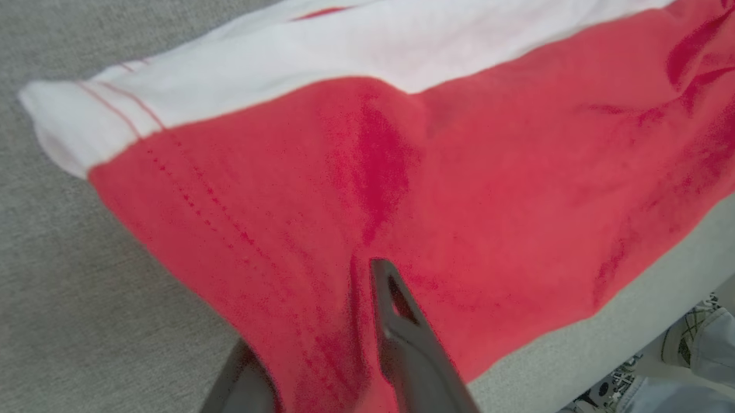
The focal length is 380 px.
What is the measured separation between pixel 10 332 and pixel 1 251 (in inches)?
1.01

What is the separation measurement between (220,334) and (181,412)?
0.034 m

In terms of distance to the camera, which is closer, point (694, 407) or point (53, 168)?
point (53, 168)

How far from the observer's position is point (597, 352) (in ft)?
0.897

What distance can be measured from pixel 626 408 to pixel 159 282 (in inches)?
29.66

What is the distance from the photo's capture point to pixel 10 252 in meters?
0.103

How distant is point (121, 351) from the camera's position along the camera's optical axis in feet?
0.394

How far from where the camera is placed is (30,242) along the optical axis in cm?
10.5

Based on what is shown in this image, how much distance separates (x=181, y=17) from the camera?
120mm

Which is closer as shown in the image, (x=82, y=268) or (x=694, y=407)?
(x=82, y=268)

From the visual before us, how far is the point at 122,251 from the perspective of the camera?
0.117 metres

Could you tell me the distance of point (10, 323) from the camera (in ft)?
0.341

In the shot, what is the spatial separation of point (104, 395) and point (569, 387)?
282mm

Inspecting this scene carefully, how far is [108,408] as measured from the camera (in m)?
0.120

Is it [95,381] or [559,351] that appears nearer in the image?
[95,381]

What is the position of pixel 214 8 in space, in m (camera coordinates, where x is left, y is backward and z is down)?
(0.049, -0.125, -0.064)

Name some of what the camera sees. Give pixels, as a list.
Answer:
- red cloth [469,178]

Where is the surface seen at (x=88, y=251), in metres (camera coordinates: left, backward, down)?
(0.087, -0.113, 0.014)
